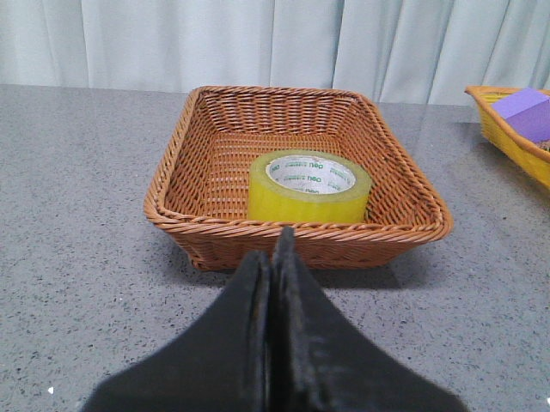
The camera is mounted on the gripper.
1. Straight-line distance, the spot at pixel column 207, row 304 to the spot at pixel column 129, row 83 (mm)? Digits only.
548
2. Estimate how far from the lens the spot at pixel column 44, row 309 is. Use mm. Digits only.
311
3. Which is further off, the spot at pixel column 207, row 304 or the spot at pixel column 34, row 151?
spot at pixel column 34, row 151
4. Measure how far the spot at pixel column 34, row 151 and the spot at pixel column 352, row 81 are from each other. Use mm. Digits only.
527
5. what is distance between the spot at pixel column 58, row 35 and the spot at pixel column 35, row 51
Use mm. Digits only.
51
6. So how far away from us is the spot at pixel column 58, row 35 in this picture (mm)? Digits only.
696
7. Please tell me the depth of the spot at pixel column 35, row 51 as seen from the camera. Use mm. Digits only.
709
